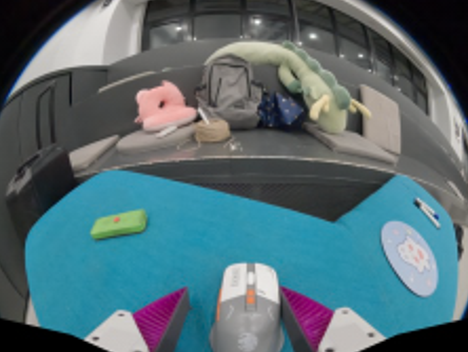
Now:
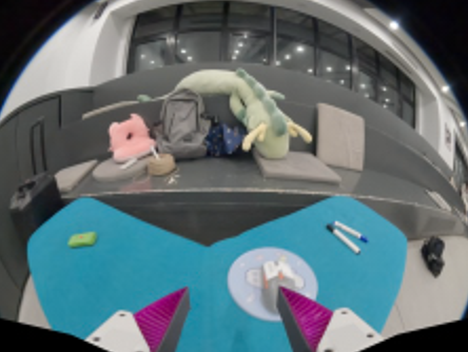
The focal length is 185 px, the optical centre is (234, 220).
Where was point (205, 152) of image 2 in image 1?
[257, 123]
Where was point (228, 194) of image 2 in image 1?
[310, 165]
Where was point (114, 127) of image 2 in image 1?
[143, 94]
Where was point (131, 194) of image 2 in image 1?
[183, 163]
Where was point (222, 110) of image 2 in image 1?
[270, 81]
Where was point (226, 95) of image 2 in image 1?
[274, 66]
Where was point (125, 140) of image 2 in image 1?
[157, 108]
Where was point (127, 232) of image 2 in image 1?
[207, 207]
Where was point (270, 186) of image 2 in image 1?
[347, 159]
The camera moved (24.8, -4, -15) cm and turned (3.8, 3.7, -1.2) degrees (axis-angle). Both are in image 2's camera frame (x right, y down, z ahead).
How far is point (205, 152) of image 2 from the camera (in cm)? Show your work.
Match in image 1: (257, 123)
Lens distortion: too large to triangulate
Estimated depth: about 106.2 cm
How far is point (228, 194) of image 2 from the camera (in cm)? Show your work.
Match in image 1: (310, 165)
Lens distortion: too large to triangulate
Estimated depth: about 74.7 cm
